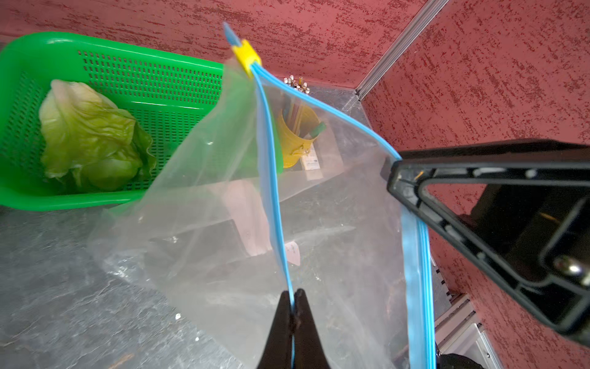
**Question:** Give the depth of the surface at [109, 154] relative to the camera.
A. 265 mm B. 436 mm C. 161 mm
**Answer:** A.

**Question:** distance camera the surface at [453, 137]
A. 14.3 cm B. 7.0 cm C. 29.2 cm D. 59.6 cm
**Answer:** D.

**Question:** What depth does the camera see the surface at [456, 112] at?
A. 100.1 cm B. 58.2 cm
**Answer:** B.

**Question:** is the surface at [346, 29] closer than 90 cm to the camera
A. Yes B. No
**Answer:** A.

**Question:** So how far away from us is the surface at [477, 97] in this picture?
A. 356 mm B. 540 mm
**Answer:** B.

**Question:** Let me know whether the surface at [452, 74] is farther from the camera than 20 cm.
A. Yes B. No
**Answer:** A.

